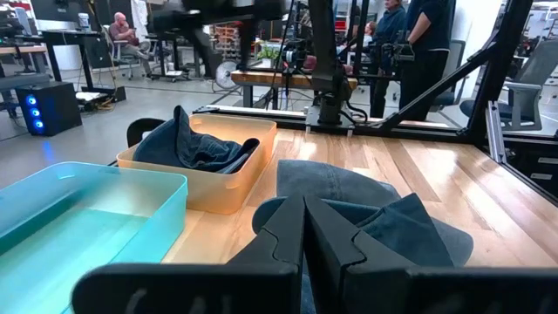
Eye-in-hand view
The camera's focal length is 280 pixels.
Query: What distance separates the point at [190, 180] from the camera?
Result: 381 millimetres
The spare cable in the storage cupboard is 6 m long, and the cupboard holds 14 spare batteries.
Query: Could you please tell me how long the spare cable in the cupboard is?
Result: It is 6 m long.
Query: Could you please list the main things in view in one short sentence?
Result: There are two plastic bins, some dark bluish fabric, a black gripper, office chairs and a few people in the background.
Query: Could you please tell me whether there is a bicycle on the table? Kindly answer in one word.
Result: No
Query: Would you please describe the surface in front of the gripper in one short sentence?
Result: It is a light wooden tabletop with a striped grain.
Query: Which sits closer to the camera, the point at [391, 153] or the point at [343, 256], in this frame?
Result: The point at [343, 256]
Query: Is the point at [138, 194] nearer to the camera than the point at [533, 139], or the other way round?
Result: The point at [138, 194]
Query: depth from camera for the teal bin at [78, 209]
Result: 390 millimetres
